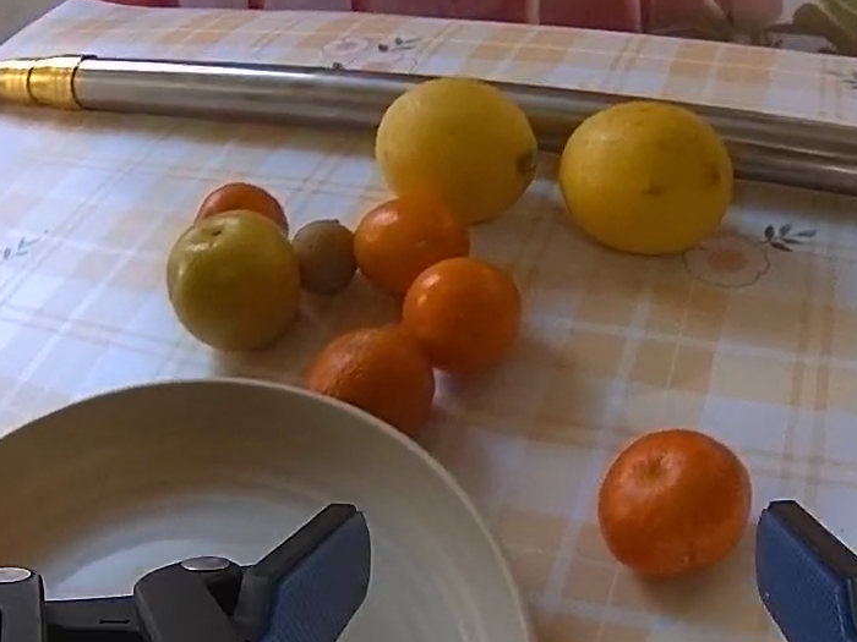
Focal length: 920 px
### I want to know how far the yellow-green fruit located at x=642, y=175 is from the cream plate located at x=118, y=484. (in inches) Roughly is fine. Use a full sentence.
The straight-line distance between the yellow-green fruit located at x=642, y=175 and the cream plate located at x=118, y=484 is 8 in.

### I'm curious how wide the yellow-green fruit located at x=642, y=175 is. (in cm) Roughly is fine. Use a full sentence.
A gripper closing on the yellow-green fruit located at x=642, y=175 needs an opening of about 6 cm.

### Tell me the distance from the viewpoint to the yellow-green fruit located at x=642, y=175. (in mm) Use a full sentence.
The yellow-green fruit located at x=642, y=175 sits 300 mm from the camera.

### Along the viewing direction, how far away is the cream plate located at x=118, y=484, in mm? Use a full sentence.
The z-distance from the camera to the cream plate located at x=118, y=484 is 247 mm.

